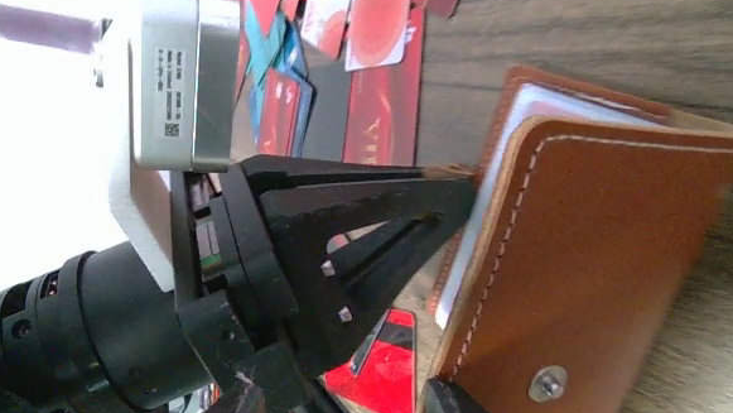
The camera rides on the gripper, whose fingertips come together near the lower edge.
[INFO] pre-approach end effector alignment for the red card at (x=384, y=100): right by 1.9 centimeters, then up by 2.8 centimeters
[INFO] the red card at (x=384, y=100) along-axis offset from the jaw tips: 17.8 centimeters
